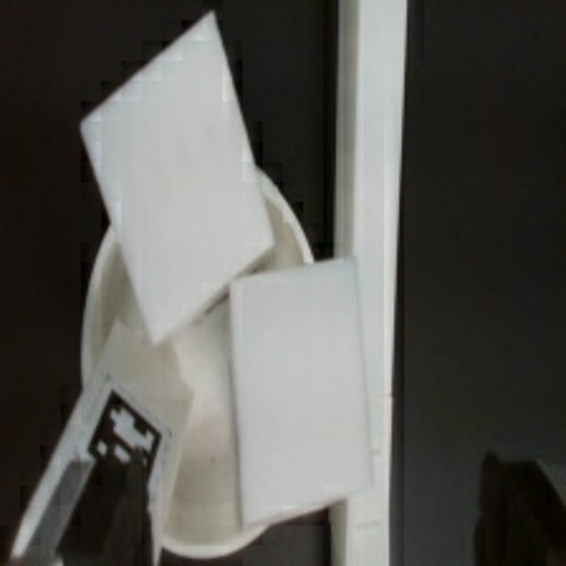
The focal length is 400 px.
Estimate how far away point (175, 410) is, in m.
0.156
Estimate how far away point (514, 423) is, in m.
0.232
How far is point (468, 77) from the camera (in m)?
0.203
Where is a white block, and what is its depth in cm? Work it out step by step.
Position in the image: (170, 152)
Edge pixels: (106, 205), (252, 156)
Size in pixels = √((252 − 106)² + (205 − 156)²) = 154 px
Real size ≈ 3.6 cm
Distance from the camera = focal length × real size ÷ size in pixels = 400 × 3.6 ÷ 154 = 9.4 cm
